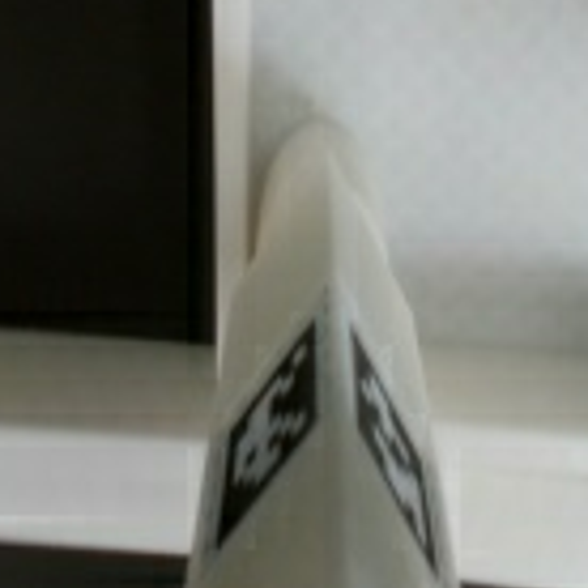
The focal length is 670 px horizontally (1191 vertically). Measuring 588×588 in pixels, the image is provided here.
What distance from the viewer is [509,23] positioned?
0.173 m

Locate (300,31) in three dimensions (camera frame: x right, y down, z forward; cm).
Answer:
(0.2, -3.8, 17.4)

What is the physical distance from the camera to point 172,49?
0.580 ft

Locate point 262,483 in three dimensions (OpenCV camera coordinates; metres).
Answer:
(-0.004, 0.014, 0.087)

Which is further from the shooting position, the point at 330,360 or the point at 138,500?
the point at 138,500

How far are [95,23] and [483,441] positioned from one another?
0.118 m

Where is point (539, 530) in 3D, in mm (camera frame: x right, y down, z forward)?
(66, 36, 182)

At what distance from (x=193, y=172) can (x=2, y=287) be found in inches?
2.33

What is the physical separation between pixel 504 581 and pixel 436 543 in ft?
0.297

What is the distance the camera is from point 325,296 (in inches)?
3.85

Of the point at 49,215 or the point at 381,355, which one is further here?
the point at 49,215

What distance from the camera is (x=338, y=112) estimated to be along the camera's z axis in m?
0.179

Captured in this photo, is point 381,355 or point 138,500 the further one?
point 138,500

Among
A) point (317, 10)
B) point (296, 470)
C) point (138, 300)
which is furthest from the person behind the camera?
point (138, 300)

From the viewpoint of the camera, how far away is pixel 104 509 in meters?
0.177

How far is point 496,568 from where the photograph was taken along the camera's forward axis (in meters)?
0.184

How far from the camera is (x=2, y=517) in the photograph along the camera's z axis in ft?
0.583

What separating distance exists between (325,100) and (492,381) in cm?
6.3

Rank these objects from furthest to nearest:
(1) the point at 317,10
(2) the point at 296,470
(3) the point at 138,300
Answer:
1. (3) the point at 138,300
2. (1) the point at 317,10
3. (2) the point at 296,470

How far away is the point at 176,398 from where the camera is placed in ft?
0.601

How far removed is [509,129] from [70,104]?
11.7 cm

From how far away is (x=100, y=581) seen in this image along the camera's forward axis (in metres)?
0.219
